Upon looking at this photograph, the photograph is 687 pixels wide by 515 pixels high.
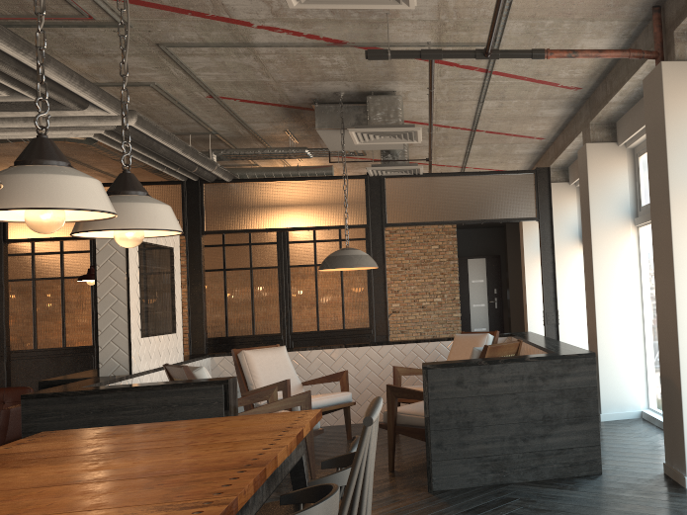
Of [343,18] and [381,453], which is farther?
[381,453]

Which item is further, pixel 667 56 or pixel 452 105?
pixel 452 105

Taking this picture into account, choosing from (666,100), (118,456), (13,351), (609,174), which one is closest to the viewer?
(118,456)

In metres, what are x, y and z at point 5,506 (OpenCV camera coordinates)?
(-0.82, 0.64, 2.45)

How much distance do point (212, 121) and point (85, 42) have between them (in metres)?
2.49

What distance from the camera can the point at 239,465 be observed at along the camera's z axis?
269 centimetres

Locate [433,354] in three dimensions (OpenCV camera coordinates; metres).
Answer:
(0.95, 1.04, 8.90)

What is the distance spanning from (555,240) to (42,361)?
627 cm

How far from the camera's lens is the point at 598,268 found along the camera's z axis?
24.7 feet

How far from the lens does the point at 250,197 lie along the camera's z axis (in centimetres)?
994

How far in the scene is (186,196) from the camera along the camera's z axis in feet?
32.8

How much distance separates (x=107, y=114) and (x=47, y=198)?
13.8 feet

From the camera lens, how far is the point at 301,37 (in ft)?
19.5

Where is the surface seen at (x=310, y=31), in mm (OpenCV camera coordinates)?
(-199, -1521, 5809)

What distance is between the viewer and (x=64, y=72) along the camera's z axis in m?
5.61

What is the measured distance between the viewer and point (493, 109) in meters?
8.08

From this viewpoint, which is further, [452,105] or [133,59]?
[452,105]

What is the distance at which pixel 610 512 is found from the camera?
440cm

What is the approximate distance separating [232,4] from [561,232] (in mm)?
6143

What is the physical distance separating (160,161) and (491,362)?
449 centimetres

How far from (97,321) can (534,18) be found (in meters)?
3.94

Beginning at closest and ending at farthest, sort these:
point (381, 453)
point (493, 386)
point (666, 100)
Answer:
point (666, 100)
point (493, 386)
point (381, 453)

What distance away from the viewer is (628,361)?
7464mm
